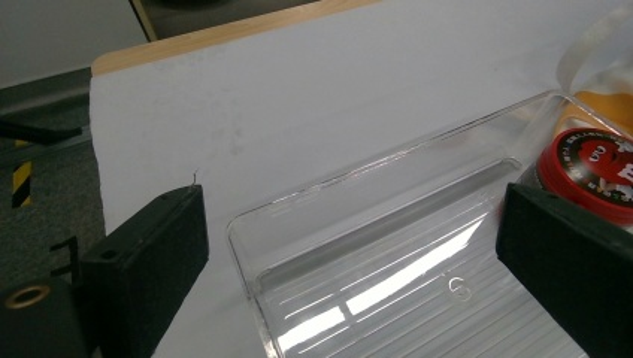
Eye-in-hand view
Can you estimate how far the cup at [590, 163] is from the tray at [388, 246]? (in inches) 5.3
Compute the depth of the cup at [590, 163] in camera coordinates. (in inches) 7.5
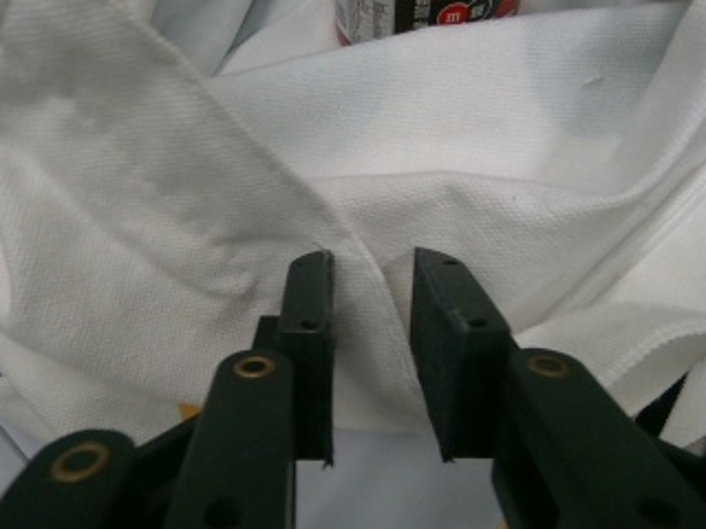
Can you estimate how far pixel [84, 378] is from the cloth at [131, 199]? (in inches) 1.3
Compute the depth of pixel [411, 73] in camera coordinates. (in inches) 4.7
